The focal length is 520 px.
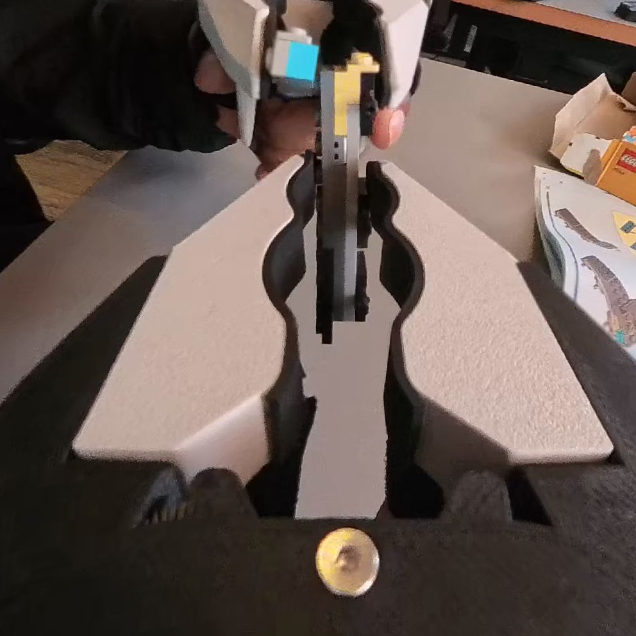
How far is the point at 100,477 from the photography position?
68 millimetres

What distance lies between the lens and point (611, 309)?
261mm

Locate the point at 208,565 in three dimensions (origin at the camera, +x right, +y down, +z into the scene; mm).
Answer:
(-10, 22, 57)

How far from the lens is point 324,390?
0.812 feet

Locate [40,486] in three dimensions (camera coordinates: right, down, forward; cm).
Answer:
(-3.1, 1.8, 6.8)

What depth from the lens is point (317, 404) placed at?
0.243 metres

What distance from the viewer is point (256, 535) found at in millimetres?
59

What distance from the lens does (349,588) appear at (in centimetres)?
6.0

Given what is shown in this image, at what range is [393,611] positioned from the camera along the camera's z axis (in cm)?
5.4

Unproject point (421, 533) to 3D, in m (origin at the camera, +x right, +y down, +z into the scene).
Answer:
(0.011, 0.021, 0.058)

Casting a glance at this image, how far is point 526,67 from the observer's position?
0.946 meters

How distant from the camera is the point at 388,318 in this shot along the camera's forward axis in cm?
27.8
